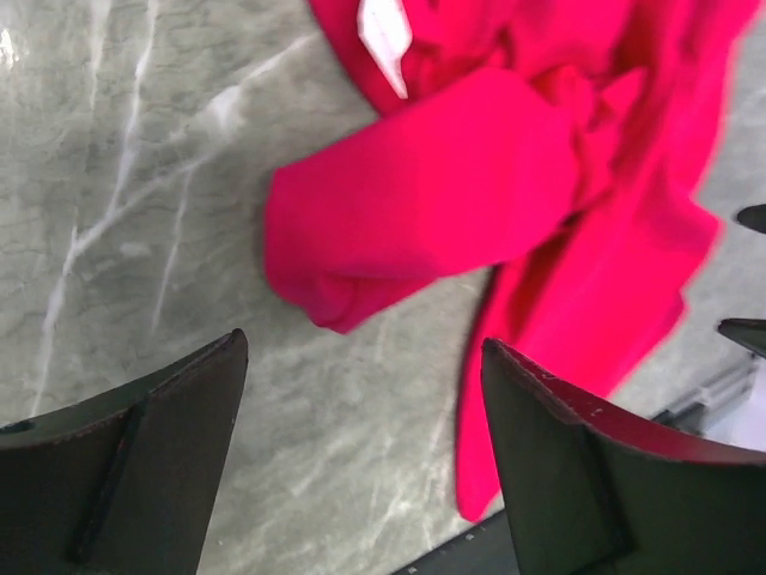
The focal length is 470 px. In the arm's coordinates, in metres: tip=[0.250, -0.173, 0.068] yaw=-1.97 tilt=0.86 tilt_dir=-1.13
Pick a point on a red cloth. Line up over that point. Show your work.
Red cloth: pixel (543, 155)
Going straight down, the gripper lands at: (307, 315)
Error right in the picture ≈ 0.098 m
Error up in the picture ≈ 0.060 m
Picture right, in the arm's axes = (cos(yaw), sin(yaw)) = (cos(-1.97), sin(-1.97)) = (-0.389, -0.921)
Picture up, in the arm's axes = (-sin(yaw), cos(yaw)) = (0.921, -0.389)
Move = error right × picture right + error up × picture up = 0.098 × (-0.389, -0.921) + 0.060 × (0.921, -0.389) = (0.017, -0.114) m
Goal = tip + move = (0.250, -0.173) + (0.017, -0.114) = (0.267, -0.287) m
Distance to move = √(0.017² + (-0.114)²) = 0.115 m
Lined up before moving (within 0.02 m)? 0.115 ≥ 0.02, so no
